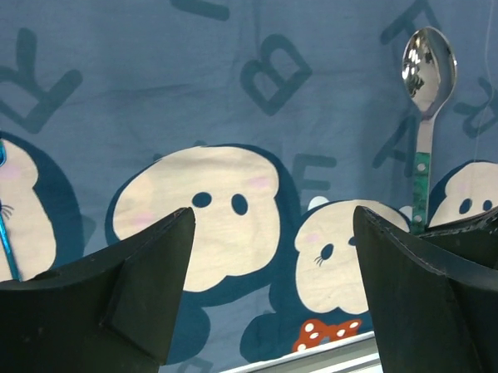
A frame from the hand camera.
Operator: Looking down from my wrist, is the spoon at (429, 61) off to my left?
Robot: nope
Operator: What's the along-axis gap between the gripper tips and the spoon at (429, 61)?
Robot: I'd say 0.187 m.
